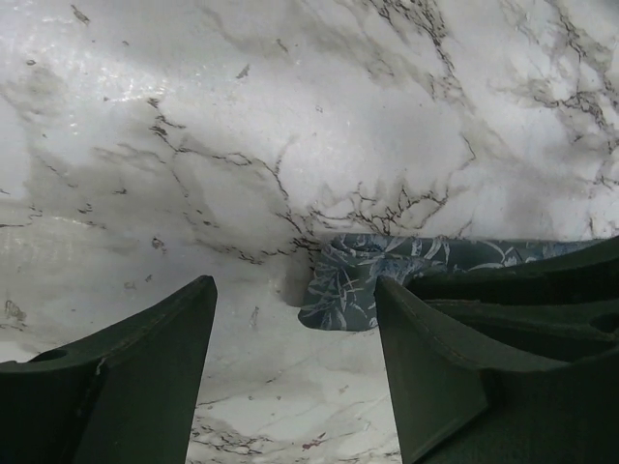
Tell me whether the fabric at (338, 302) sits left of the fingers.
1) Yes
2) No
2
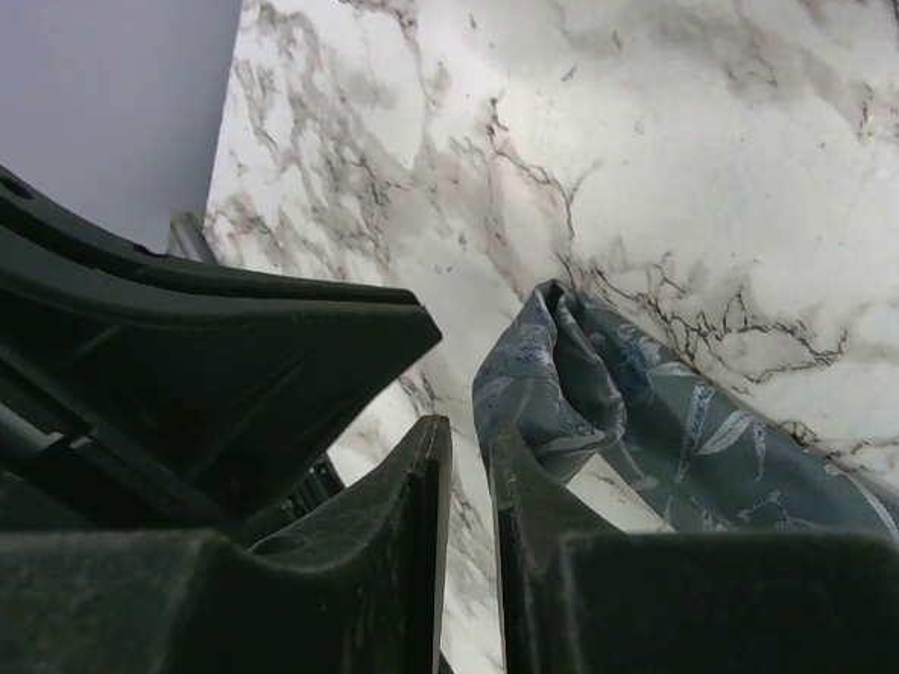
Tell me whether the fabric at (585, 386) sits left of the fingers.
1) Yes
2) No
2
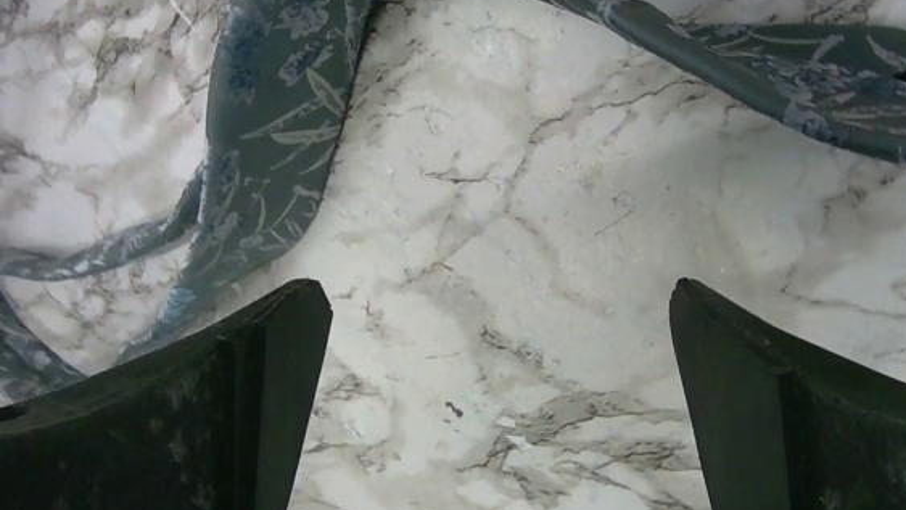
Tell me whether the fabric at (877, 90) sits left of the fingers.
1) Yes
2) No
2
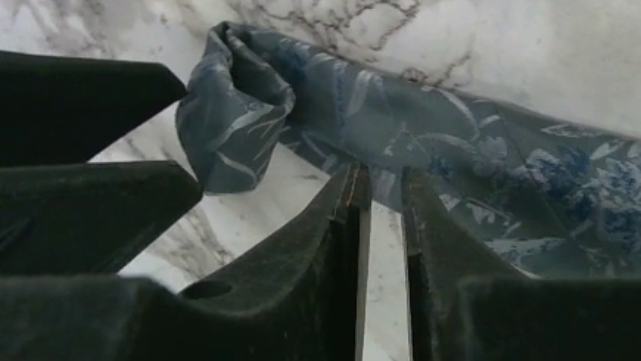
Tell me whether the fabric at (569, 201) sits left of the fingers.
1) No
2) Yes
1
